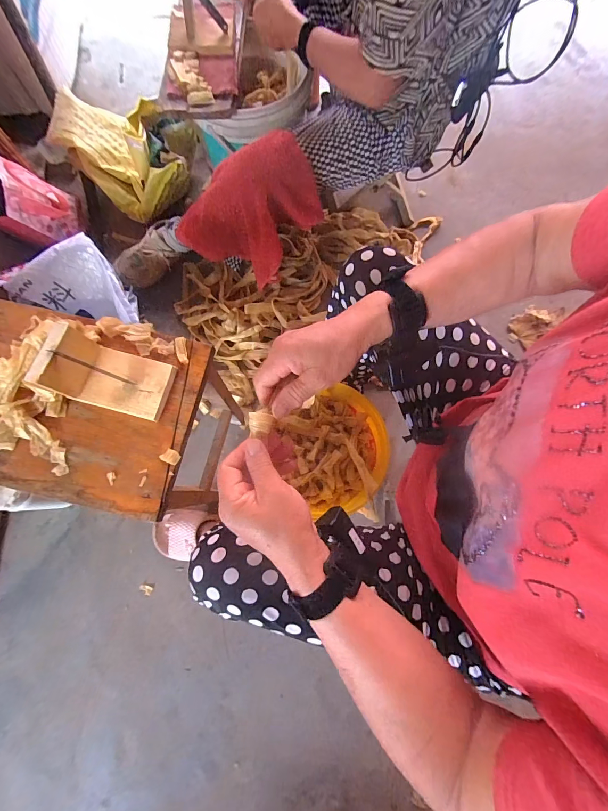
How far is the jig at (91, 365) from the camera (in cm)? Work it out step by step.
Endpoints: (39, 349), (168, 397)
Real size ≈ 16.5 cm
Size in pixels = √((168 − 39)² + (397 − 349)²) = 138 px
Focal length ≈ 340 px
Distance = focal length × real size ÷ size in pixels = 340 × 16.5 ÷ 138 = 40.7 cm
